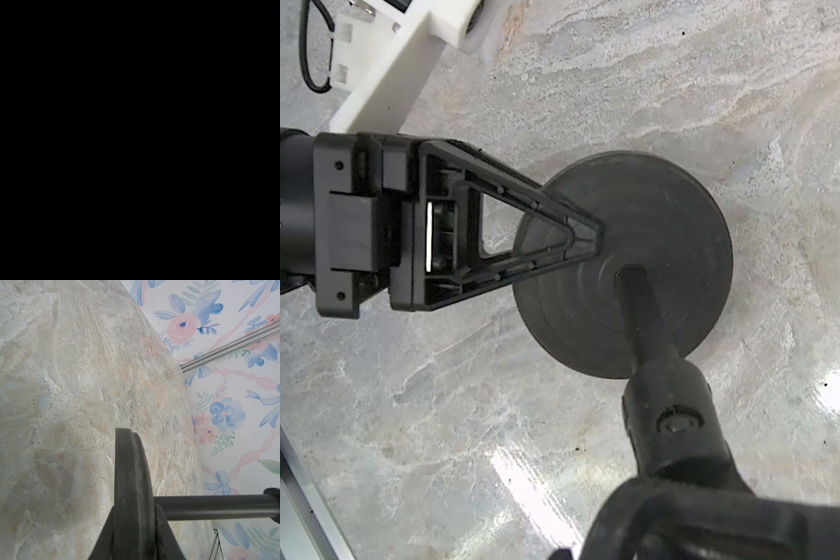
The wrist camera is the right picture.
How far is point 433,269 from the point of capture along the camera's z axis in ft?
0.813

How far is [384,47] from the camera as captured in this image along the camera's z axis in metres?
0.242

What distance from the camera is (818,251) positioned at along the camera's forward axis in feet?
1.000

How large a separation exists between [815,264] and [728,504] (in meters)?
0.266

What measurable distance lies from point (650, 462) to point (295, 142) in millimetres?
205

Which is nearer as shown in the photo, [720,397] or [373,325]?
[720,397]

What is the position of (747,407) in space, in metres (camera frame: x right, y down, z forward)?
(0.112, 0.072, 0.302)

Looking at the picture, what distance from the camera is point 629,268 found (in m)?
0.256

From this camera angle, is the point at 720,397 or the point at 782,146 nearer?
the point at 720,397

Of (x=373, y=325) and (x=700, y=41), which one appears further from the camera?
(x=373, y=325)

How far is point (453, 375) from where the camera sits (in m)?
0.393

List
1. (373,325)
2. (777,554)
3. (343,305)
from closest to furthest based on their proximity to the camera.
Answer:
(777,554)
(343,305)
(373,325)

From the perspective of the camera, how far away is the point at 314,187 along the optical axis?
223mm

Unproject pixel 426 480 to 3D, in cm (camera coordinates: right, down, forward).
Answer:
(-7.8, 12.1, 38.0)

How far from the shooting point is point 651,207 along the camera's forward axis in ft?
0.838

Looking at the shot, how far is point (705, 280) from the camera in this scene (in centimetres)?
25.8

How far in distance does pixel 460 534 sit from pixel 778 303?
0.784 feet

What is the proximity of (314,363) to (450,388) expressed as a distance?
0.111 metres

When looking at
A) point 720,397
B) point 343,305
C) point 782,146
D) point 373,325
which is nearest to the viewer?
point 343,305

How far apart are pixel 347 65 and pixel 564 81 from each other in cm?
19.6

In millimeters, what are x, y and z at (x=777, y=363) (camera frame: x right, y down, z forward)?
(131, 48, 300)

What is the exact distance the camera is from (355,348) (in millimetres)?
431

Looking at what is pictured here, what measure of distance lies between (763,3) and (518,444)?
335 mm
